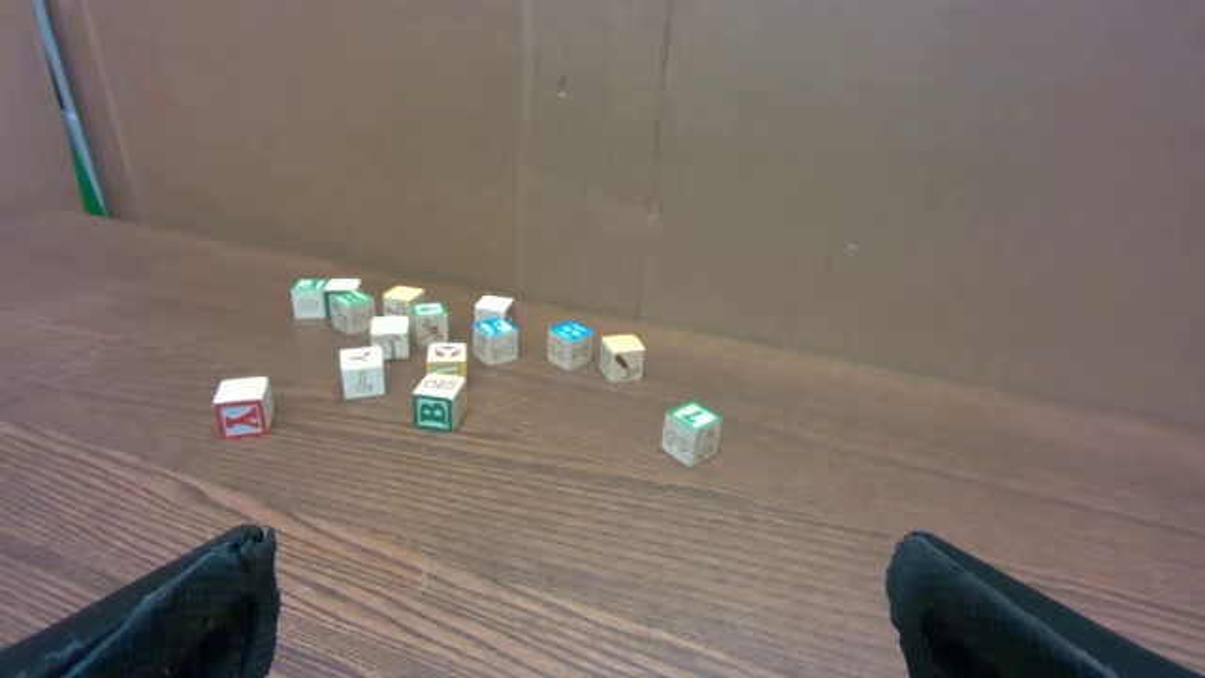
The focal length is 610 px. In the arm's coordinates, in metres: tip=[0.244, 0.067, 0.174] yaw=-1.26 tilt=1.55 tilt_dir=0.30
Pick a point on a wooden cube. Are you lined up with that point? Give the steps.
Wooden cube: at (441, 394)
Where the gripper would land if lowered straight down: below the picture
Error right in the picture: about -0.100 m
Error up in the picture: about 0.302 m
Picture right, in the arm's axes = (cos(yaw), sin(yaw)) = (cos(-1.26), sin(-1.26)) = (0.306, -0.952)
Picture up, in the arm's axes = (-sin(yaw), cos(yaw)) = (0.952, 0.306)
Move = error right * picture right + error up * picture up = -0.100 * (0.306, -0.952) + 0.302 * (0.952, 0.306) = (0.257, 0.188) m
New position = tip + move = (0.244, 0.067) + (0.257, 0.188) = (0.501, 0.255) m
Length of the move = sqrt(0.257^2 + 0.188^2) = 0.318 m
Lined up (within 0.02 m)? 0.318 >= 0.02, so no
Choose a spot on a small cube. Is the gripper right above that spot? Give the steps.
Small cube: at (245, 394)
Where the gripper would land if lowered straight down: below the picture
Error right in the picture: about -0.231 m
Error up in the picture: about 0.286 m
Picture right, in the arm's axes = (cos(yaw), sin(yaw)) = (cos(-1.26), sin(-1.26)) = (0.306, -0.952)
Picture up, in the arm's axes = (-sin(yaw), cos(yaw)) = (0.952, 0.306)
Move = error right * picture right + error up * picture up = -0.231 * (0.306, -0.952) + 0.286 * (0.952, 0.306) = (0.202, 0.307) m
New position = tip + move = (0.244, 0.067) + (0.202, 0.307) = (0.446, 0.374) m
Length of the move = sqrt(0.202^2 + 0.307^2) = 0.367 m
Lined up (within 0.02 m)? 0.367 >= 0.02, so no
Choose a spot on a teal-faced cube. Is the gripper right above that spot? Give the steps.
Teal-faced cube: at (571, 338)
Where the gripper would land if lowered straight down: below the picture
Error right in the picture: about -0.012 m
Error up in the picture: about 0.407 m
Picture right, in the arm's axes = (cos(yaw), sin(yaw)) = (cos(-1.26), sin(-1.26)) = (0.306, -0.952)
Picture up, in the arm's axes = (-sin(yaw), cos(yaw)) = (0.952, 0.306)
Move = error right * picture right + error up * picture up = -0.012 * (0.306, -0.952) + 0.407 * (0.952, 0.306) = (0.384, 0.136) m
New position = tip + move = (0.244, 0.067) + (0.384, 0.136) = (0.628, 0.203) m
Length of the move = sqrt(0.384^2 + 0.136^2) = 0.407 m
Lined up (within 0.02 m)? 0.407 >= 0.02, so no
